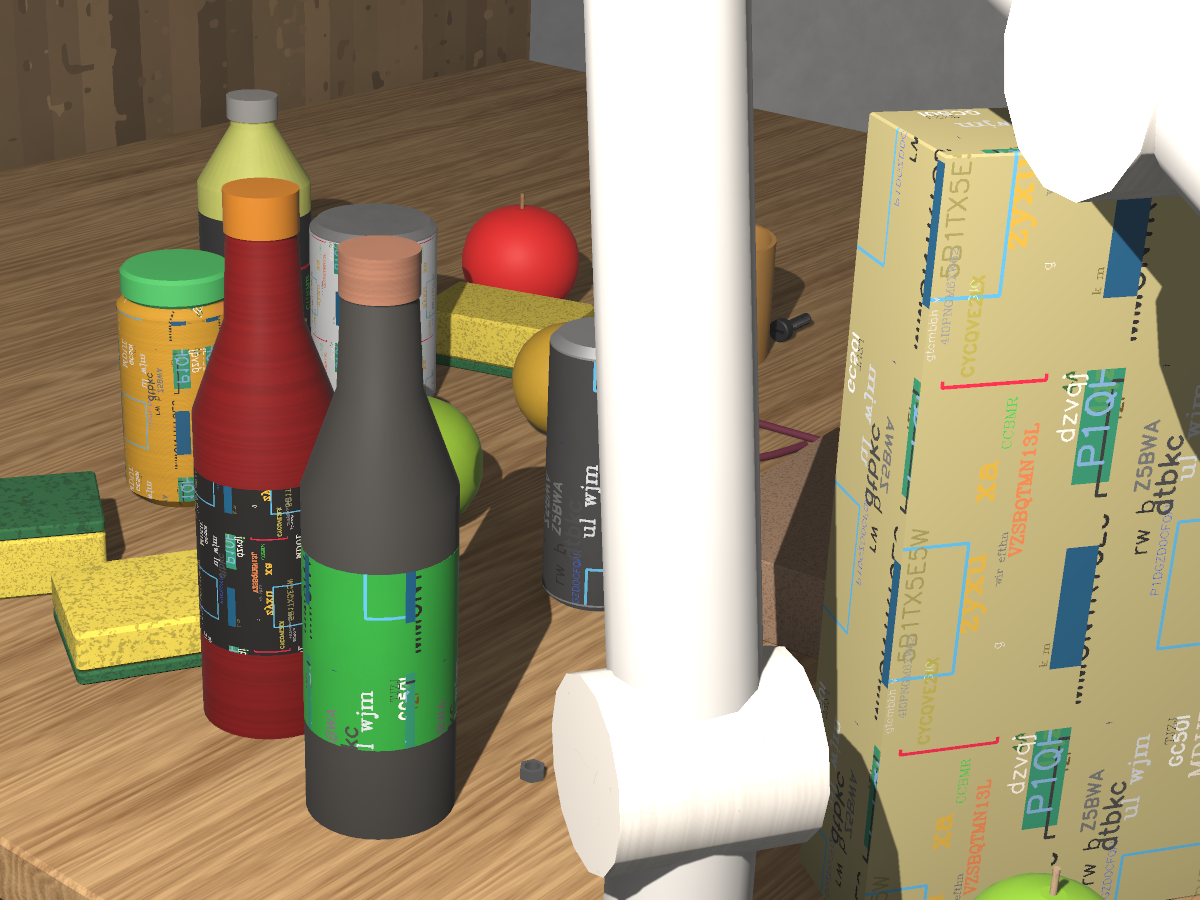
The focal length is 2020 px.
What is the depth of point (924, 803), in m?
0.718
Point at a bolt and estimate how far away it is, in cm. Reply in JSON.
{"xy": [787, 327], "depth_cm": 132.9}
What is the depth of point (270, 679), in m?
0.842
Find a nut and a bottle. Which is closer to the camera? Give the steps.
Nut: at (532, 770), depth ≈ 82.9 cm
Bottle: at (380, 567), depth ≈ 74.2 cm
Depths: 74.2 < 82.9
Closer to the camera: bottle
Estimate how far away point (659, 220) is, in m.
0.581
